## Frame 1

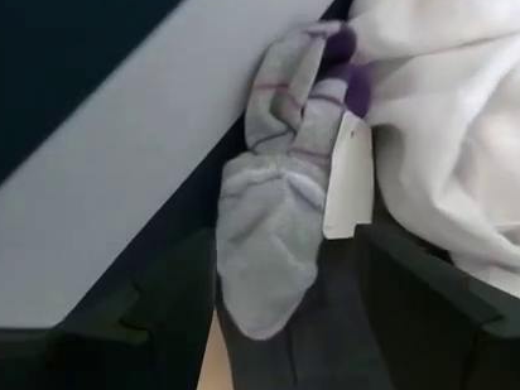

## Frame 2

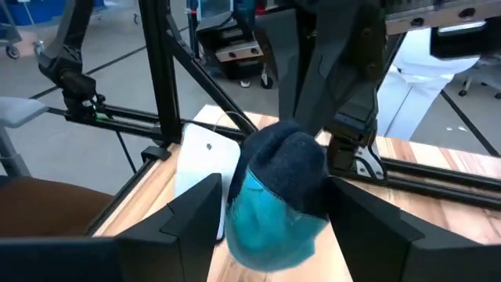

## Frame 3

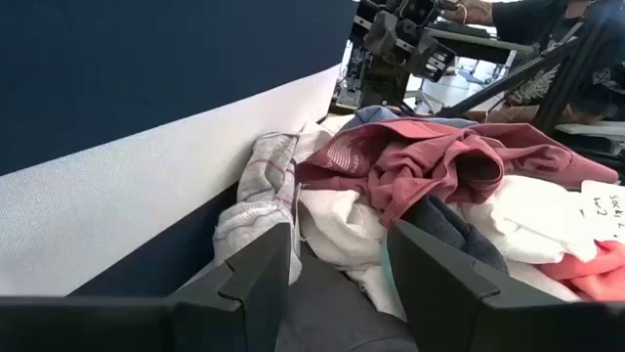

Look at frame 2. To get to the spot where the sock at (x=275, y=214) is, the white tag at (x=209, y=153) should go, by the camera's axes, 3 centimetres right, 2 centimetres down and 3 centimetres back.
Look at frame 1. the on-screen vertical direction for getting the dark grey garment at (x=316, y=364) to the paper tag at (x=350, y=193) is up
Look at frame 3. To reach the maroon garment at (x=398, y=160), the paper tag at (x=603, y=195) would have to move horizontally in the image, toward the left.
